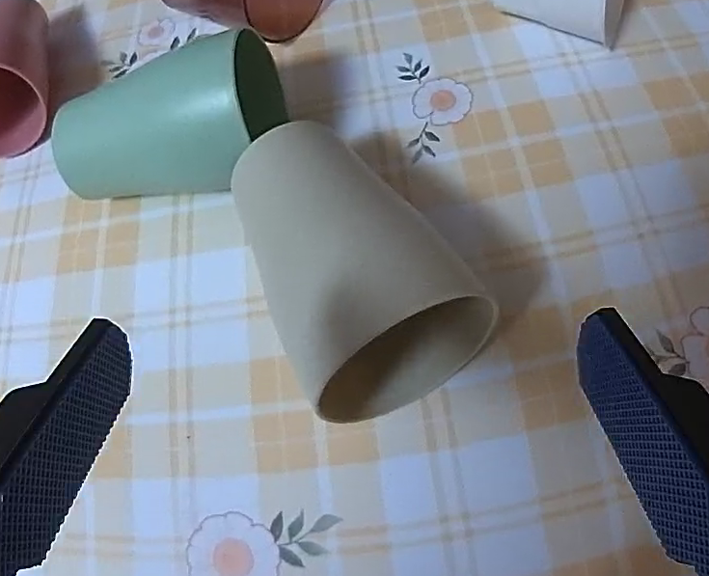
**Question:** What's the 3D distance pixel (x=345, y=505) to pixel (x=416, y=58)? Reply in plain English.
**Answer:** Estimated: 22.3 centimeters.

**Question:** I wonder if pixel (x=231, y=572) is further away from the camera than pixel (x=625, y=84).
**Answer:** nope

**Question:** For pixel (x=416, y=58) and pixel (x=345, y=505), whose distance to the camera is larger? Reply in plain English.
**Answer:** Pixel (x=416, y=58) is farther.

